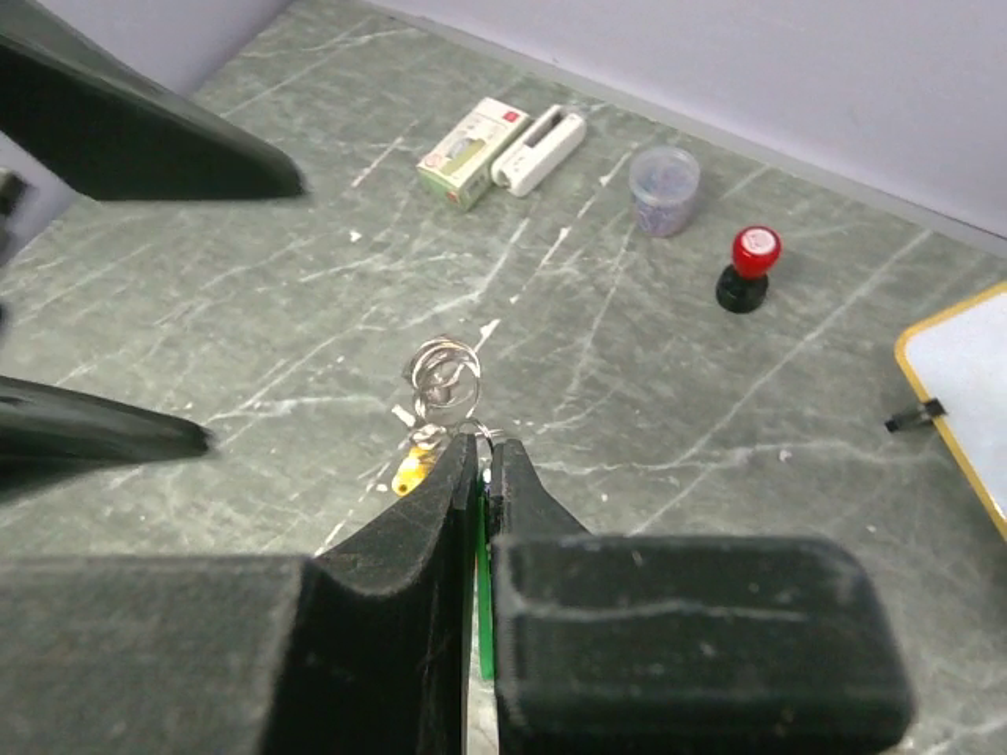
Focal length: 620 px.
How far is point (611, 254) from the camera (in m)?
0.568
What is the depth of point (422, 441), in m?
0.510
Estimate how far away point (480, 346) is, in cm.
54.5
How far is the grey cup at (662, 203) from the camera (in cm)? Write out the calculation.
Real size ≈ 7.8 cm
Opposite edges: (659, 236), (668, 146)
Size in pixels = √((668 - 659)² + (236 - 146)²) = 90 px
Distance from the camera = focal length × real size / size in pixels = 620 × 7.8 / 90 = 53.7 cm
